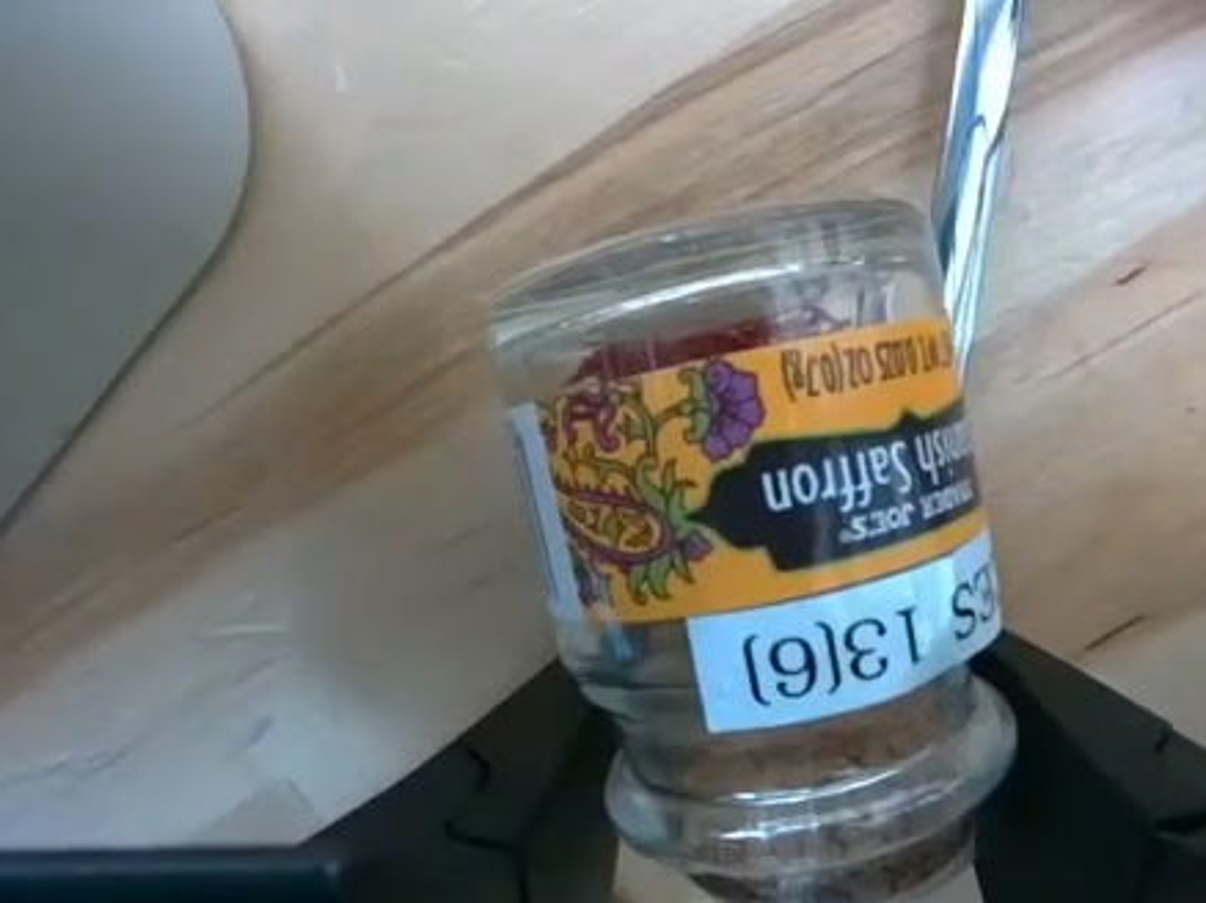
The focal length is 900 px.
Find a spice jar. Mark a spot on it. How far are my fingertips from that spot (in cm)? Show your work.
Where the fingertips would meet: at (779, 660), depth ≈ 11.0 cm
Spice jar: at (728, 370), depth ≈ 6.5 cm
Ahead = object depth − fingertip depth = 6.5 − 11.0 = -4.5 cm
Right of the fingertips ≈ -0.8 cm
Down from the fingertips ≈ -2.9 cm
Straight-line distance = √(ahead² + right² + down²) = √((-4.5)² + (-0.8)² + (-2.9)²) = 5.4 cm
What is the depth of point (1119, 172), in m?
0.099
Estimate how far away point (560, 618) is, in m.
0.075
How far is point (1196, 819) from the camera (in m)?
0.061
